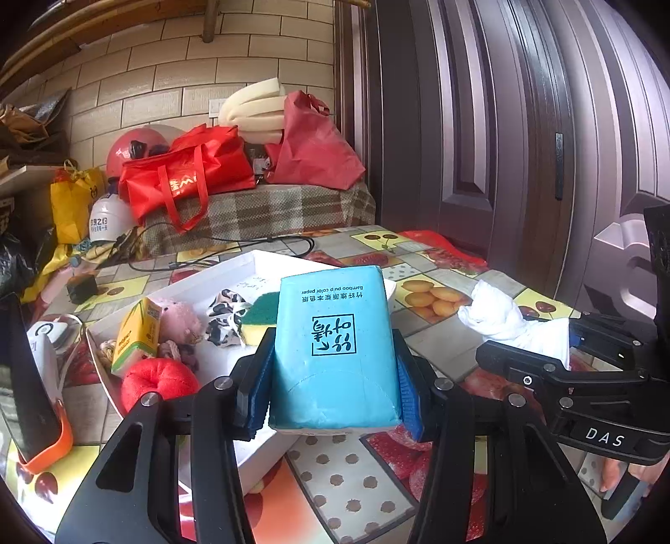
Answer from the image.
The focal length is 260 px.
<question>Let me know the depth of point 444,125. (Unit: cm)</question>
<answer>72.2 centimetres.</answer>
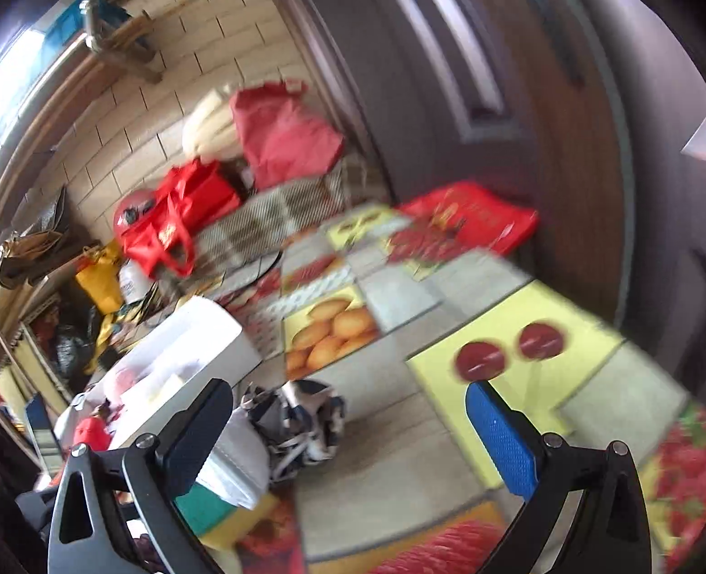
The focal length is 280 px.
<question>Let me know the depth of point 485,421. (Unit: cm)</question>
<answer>8.7 centimetres.</answer>
